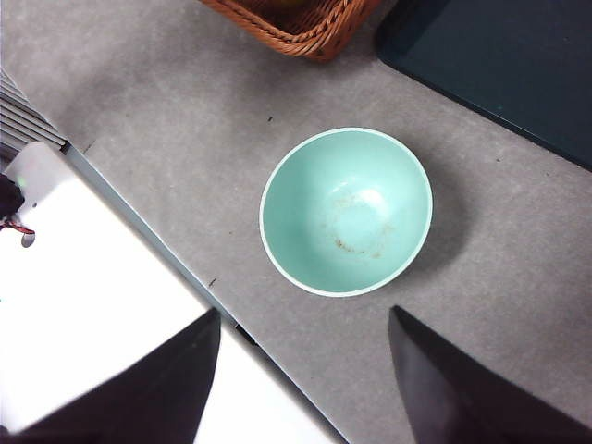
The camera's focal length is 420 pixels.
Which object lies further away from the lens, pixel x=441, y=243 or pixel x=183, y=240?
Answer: pixel x=183, y=240
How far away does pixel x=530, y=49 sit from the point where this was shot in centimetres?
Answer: 32
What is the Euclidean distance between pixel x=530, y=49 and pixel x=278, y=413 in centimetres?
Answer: 34
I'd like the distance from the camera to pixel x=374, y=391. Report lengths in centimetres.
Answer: 30
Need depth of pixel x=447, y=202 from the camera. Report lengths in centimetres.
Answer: 32
